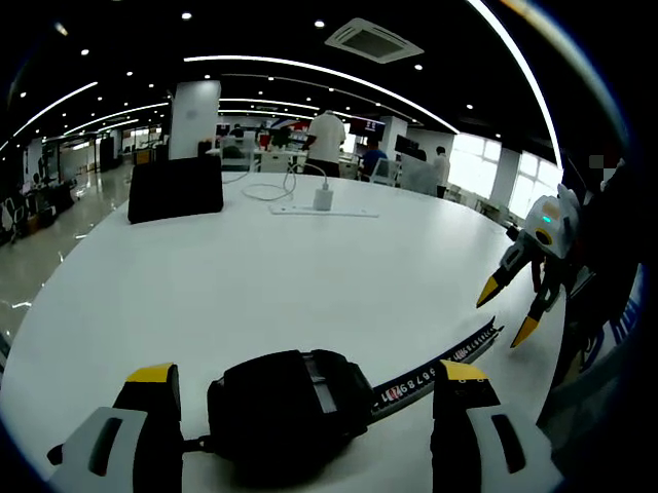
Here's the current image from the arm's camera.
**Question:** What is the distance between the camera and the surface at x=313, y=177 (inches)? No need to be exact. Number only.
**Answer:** 41

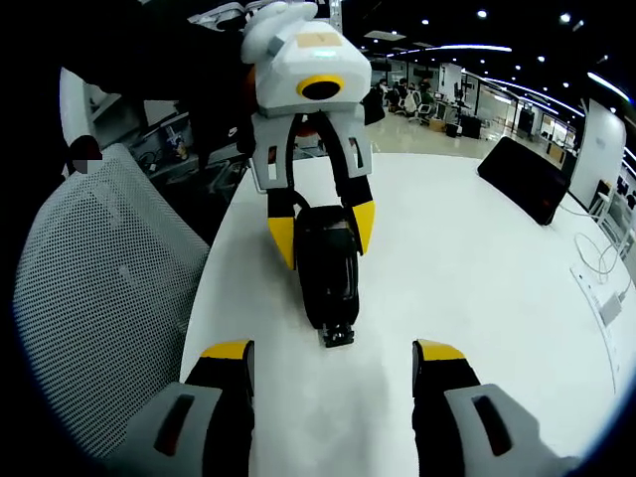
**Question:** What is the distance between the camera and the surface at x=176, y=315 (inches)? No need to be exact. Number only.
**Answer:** 8

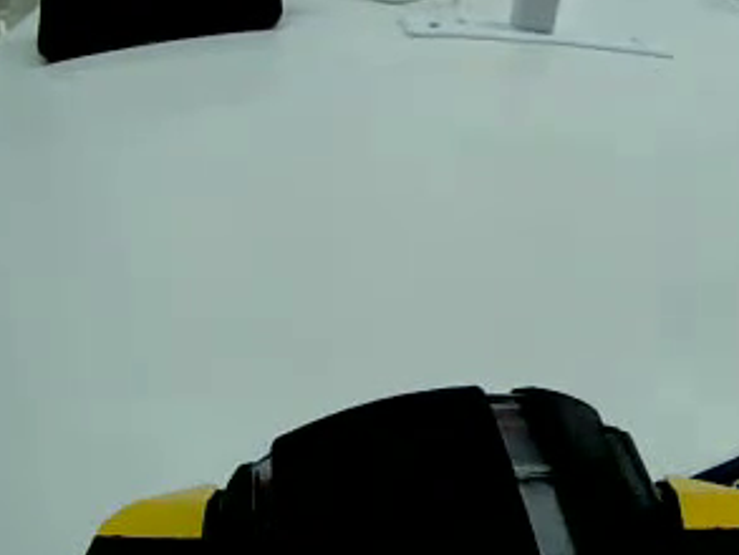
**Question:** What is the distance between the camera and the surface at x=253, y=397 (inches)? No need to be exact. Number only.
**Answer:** 7

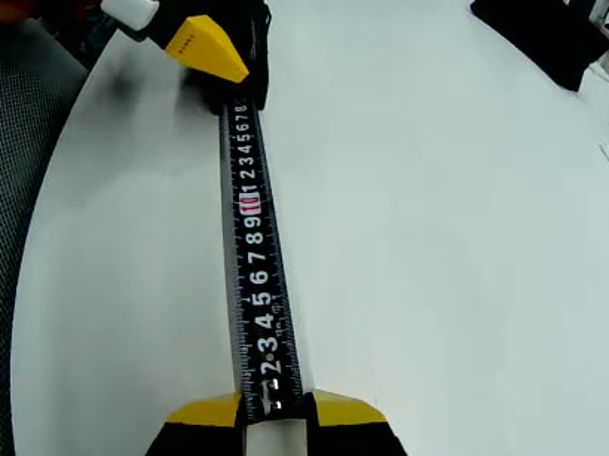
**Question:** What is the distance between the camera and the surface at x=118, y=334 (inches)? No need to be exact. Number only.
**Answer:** 5

